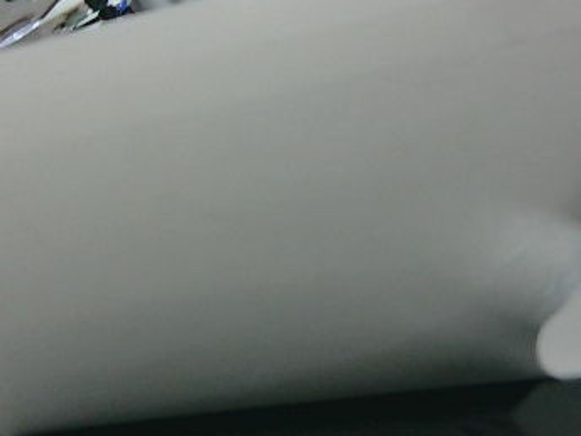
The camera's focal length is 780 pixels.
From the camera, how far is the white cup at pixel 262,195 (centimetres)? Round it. About 10 cm.
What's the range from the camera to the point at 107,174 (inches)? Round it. About 4 in.
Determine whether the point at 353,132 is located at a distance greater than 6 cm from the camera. Yes.
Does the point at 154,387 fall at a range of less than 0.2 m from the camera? Yes.
